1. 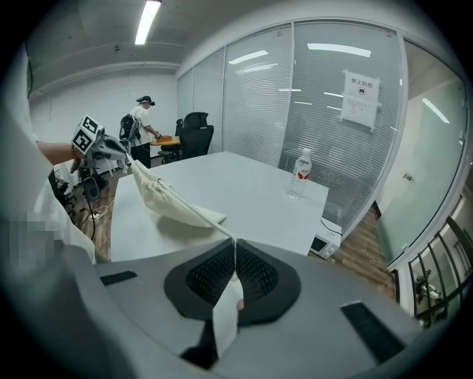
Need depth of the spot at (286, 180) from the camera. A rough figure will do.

Around 65cm

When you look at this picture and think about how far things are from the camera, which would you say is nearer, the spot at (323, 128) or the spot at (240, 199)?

The spot at (240, 199)

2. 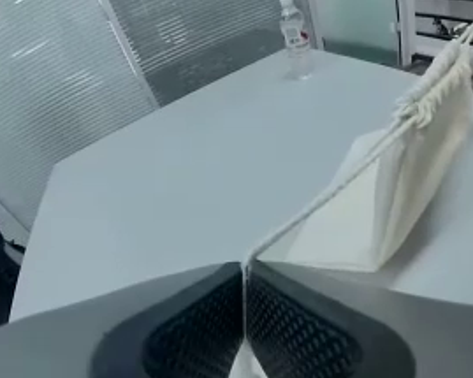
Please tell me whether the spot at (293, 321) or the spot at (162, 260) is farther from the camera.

The spot at (162, 260)

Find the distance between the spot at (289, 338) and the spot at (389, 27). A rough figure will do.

Around 245cm

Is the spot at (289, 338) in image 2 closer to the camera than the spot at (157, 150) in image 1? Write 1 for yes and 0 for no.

1

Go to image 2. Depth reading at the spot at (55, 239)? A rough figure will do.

Around 52cm

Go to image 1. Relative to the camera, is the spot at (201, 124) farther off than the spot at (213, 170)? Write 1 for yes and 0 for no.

1

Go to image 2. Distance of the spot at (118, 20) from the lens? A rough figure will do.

Around 101cm

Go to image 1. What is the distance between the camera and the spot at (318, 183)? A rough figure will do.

Around 104cm

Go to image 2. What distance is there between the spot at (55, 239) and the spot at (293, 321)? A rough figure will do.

Around 61cm

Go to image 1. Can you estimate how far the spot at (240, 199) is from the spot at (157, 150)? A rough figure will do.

Around 366cm

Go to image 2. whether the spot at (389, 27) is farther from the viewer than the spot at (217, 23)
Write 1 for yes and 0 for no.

1

